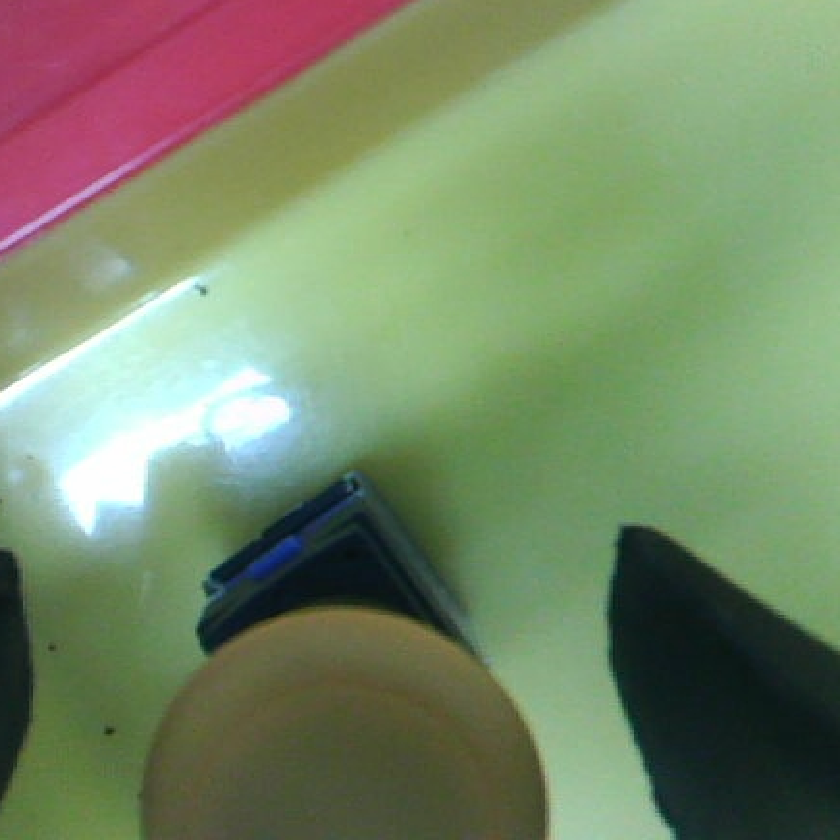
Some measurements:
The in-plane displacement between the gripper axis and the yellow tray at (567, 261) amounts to 0.04 m to the right and 0.03 m up.
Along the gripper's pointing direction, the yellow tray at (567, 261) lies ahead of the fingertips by 0.06 m.
